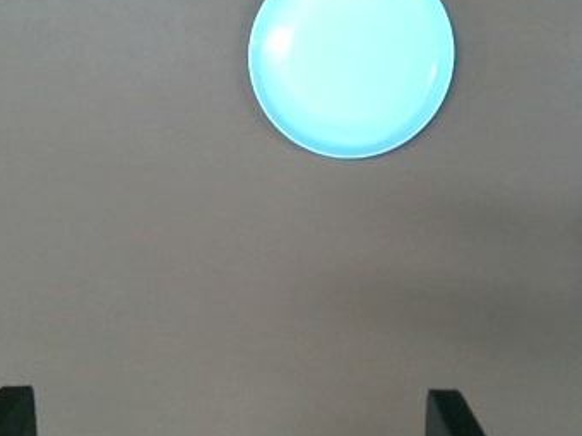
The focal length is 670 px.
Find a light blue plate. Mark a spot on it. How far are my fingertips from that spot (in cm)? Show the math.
Where the fingertips would meet: pixel (230, 425), depth ~ 16.4 cm
Light blue plate: pixel (353, 35), depth ~ 61.1 cm
Ahead = object depth - fingertip depth = 61.1 - 16.4 = 44.7 cm
Right of the fingertips ~ 8.5 cm
Down from the fingertips ~ -19.1 cm
Distance = sqrt(ahead**2 + right**2 + down**2) = sqrt(44.7**2 + 8.5**2 + (-19.1)**2) = 49.3 cm
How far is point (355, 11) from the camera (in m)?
0.608
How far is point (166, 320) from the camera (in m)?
0.665
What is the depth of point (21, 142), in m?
0.656
